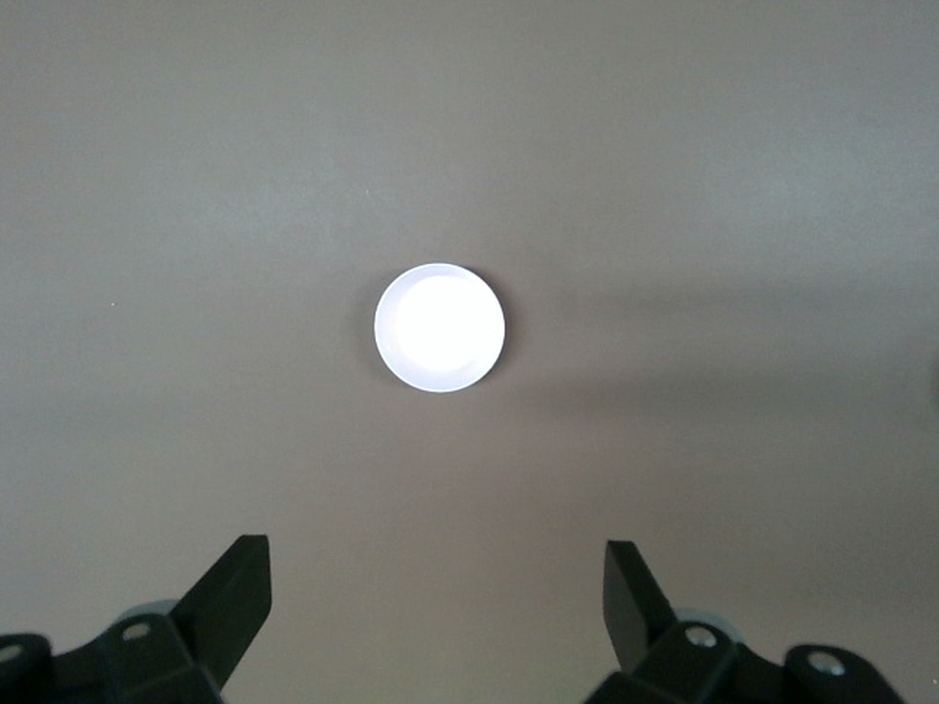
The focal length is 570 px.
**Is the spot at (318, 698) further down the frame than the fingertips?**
Yes.

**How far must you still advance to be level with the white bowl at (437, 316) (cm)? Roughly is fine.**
41 cm.

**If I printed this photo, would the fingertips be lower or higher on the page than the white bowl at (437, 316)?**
Lower.

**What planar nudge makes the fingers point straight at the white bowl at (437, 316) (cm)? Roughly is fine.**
Left by 3 cm, up by 7 cm.

